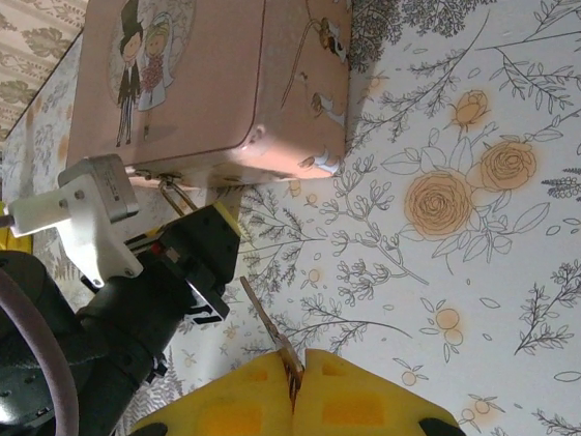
What's the distance from my viewpoint to the surface at [409, 378]?

9 in

closer to camera: the surface at [19, 312] or the surface at [401, 173]?

The surface at [19, 312]

how much deeper in the frame is the surface at [76, 165] than the surface at [277, 385]

7 in

